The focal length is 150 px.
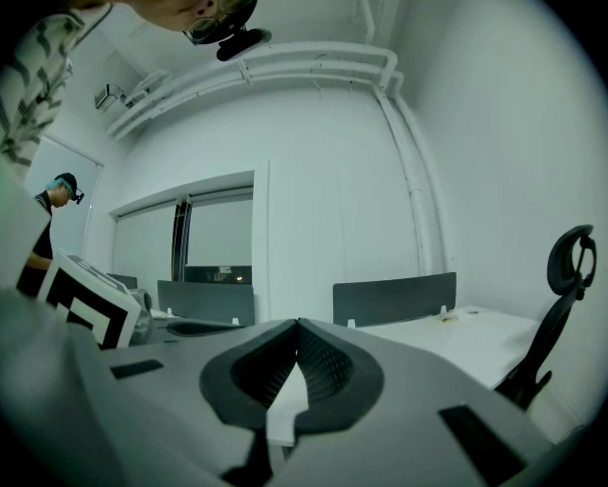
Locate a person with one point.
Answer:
[55,198]

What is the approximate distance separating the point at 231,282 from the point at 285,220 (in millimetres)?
623

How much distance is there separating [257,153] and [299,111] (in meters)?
0.546

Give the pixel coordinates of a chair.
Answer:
[561,292]

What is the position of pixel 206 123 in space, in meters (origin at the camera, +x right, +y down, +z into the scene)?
(-0.956, -1.200, 1.109)

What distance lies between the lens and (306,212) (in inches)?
36.82

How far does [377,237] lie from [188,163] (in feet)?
5.309

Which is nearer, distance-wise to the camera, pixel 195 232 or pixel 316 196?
pixel 316 196

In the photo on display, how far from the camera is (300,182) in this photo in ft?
3.166

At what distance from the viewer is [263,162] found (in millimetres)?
982

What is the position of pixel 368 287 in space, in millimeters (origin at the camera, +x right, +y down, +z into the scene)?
(337, 228, 741)

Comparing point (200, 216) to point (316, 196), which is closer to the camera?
point (316, 196)

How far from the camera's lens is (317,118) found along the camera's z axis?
104.3cm

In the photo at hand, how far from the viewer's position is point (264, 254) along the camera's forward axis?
893mm

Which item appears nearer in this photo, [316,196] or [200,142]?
[316,196]

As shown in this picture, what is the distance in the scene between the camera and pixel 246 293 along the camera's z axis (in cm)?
78.4

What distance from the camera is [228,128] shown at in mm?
1073

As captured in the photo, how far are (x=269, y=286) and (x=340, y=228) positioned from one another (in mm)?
559

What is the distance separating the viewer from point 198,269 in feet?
3.528
